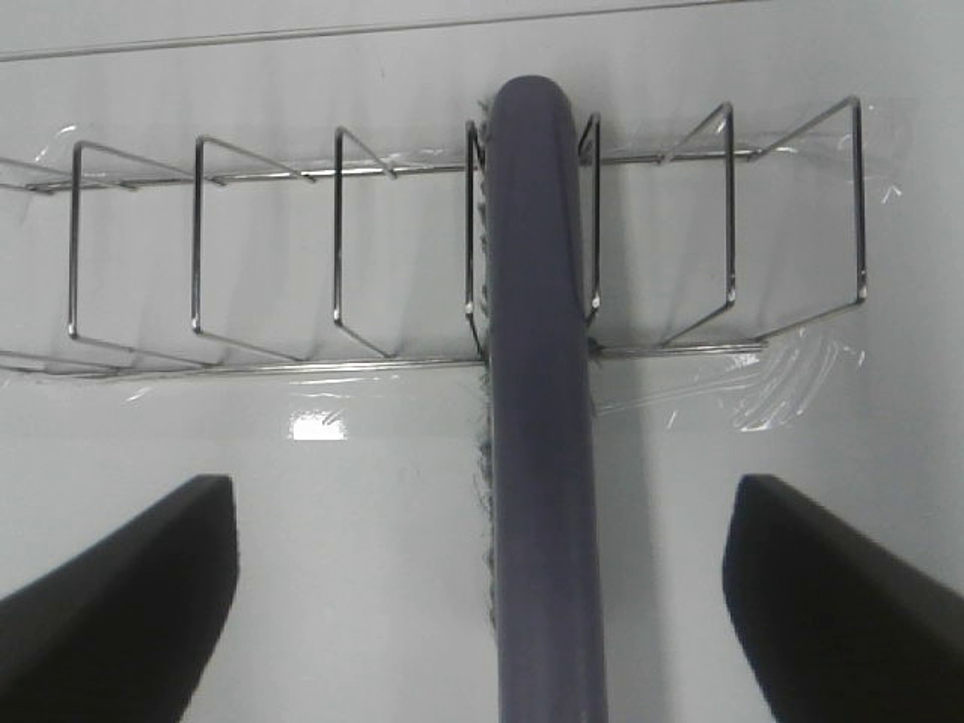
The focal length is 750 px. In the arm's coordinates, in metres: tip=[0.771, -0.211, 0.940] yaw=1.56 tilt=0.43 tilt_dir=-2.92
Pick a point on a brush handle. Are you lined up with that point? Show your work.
Brush handle: at (546, 454)
Going straight down, the gripper lands at: (511, 457)
Offset right in the picture: about 0.011 m
Offset up in the picture: about 0.001 m
Picture right, in the arm's axes = (cos(yaw), sin(yaw)) = (cos(1.56), sin(1.56)) = (0.011, 1.000)
Picture up, in the arm's axes = (-sin(yaw), cos(yaw)) = (-1.000, 0.011)
Move = offset right * picture right + offset up * picture up = 0.011 * (0.011, 1.000) + 0.001 * (-1.000, 0.011) = (-0.001, 0.011) m
Goal = tip + move = (0.771, -0.211) + (-0.001, 0.011) = (0.770, -0.200) m
Distance to move = sqrt((-0.001)^2 + 0.011^2) = 0.011 m
Lined up (within 0.02 m)? 0.011 < 0.02, so yes
